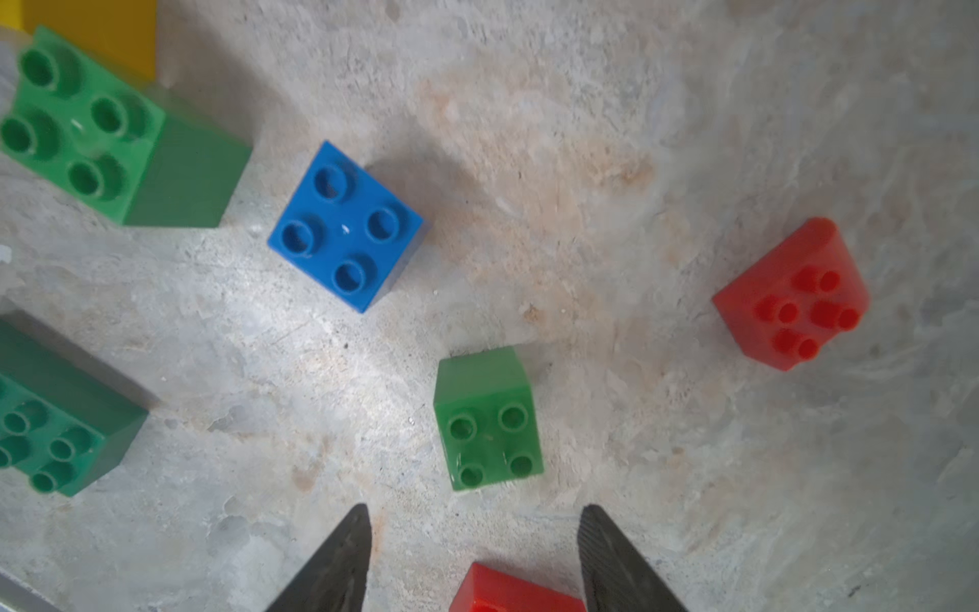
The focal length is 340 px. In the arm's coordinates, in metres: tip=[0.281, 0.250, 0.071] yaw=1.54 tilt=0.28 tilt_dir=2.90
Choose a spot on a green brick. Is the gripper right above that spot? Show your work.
Green brick: at (487, 418)
Where the gripper would land: (475, 471)
Offset right in the image ≈ 0.003 m
Offset up in the image ≈ 0.017 m
Image right, in the arm's axes = (cos(yaw), sin(yaw)) = (cos(1.54), sin(1.54)) = (0.031, 1.000)
Image up, in the arm's axes = (-sin(yaw), cos(yaw)) = (-1.000, 0.031)
Move = offset right * image right + offset up * image up = 0.003 * (0.031, 1.000) + 0.017 * (-1.000, 0.031) = (-0.017, 0.004) m
New position = tip + move = (0.281, 0.250) + (-0.017, 0.004) = (0.264, 0.254) m
Distance to move = sqrt((-0.017)^2 + 0.004^2) = 0.017 m
Lined up (within 0.02 m)? 0.017 < 0.02, so yes
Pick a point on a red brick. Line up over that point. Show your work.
Red brick: at (517, 591)
Where the gripper would land: (475, 471)
Offset right in the image ≈ 0.023 m
Offset up in the image ≈ -0.083 m
Image right, in the arm's axes = (cos(yaw), sin(yaw)) = (cos(1.54), sin(1.54)) = (0.031, 1.000)
Image up, in the arm's axes = (-sin(yaw), cos(yaw)) = (-1.000, 0.031)
Move = offset right * image right + offset up * image up = 0.023 * (0.031, 1.000) + (-0.083) * (-1.000, 0.031) = (0.084, 0.020) m
New position = tip + move = (0.281, 0.250) + (0.084, 0.020) = (0.365, 0.270) m
Distance to move = sqrt(0.084^2 + 0.020^2) = 0.086 m
Already lined up (within 0.02 m)? 0.086 >= 0.02, so no
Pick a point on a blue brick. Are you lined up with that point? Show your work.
Blue brick: at (344, 225)
Where the gripper would land: (475, 471)
Offset right in the image ≈ -0.036 m
Offset up in the image ≈ 0.073 m
Image right, in the arm's axes = (cos(yaw), sin(yaw)) = (cos(1.54), sin(1.54)) = (0.031, 1.000)
Image up, in the arm's axes = (-sin(yaw), cos(yaw)) = (-1.000, 0.031)
Move = offset right * image right + offset up * image up = -0.036 * (0.031, 1.000) + 0.073 * (-1.000, 0.031) = (-0.074, -0.034) m
New position = tip + move = (0.281, 0.250) + (-0.074, -0.034) = (0.207, 0.216) m
Distance to move = sqrt((-0.074)^2 + (-0.034)^2) = 0.081 m
Lined up (within 0.02 m)? 0.081 >= 0.02, so no
